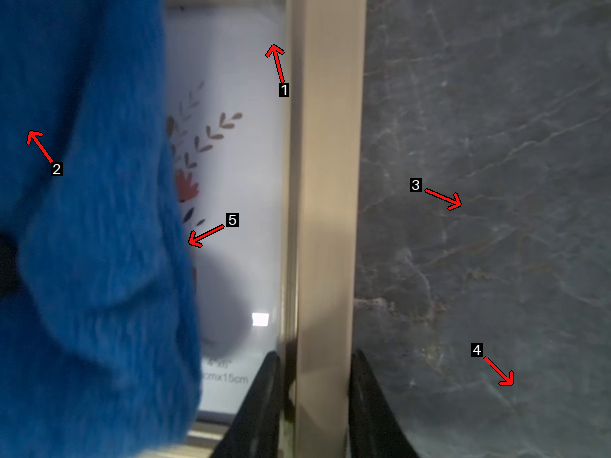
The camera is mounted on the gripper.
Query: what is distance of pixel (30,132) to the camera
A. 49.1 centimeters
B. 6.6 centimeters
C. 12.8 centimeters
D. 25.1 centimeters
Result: B. 6.6 centimeters
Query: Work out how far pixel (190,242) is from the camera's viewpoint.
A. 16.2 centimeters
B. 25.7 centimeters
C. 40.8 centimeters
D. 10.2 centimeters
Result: D. 10.2 centimeters
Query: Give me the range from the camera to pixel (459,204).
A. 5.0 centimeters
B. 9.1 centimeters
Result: B. 9.1 centimeters
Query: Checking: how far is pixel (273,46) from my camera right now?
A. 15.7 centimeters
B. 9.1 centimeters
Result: B. 9.1 centimeters
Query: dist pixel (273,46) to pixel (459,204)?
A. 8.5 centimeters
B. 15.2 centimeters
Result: A. 8.5 centimeters
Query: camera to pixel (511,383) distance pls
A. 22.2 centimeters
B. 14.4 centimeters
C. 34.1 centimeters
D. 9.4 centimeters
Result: D. 9.4 centimeters
